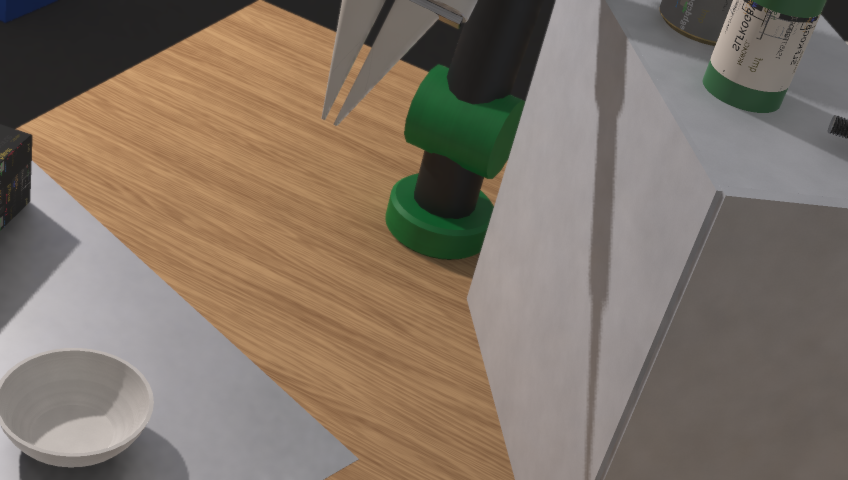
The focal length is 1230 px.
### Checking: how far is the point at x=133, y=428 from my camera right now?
34.5 inches.

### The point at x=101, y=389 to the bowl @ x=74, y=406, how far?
0.9 inches.

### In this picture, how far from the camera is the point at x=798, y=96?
30.9 inches.

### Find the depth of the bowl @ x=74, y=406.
35.4 inches.

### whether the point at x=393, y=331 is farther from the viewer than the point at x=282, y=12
No.

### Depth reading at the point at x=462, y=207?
45.1 inches.

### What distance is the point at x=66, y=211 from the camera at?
43.0 inches.

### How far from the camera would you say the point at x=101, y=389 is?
35.6 inches.

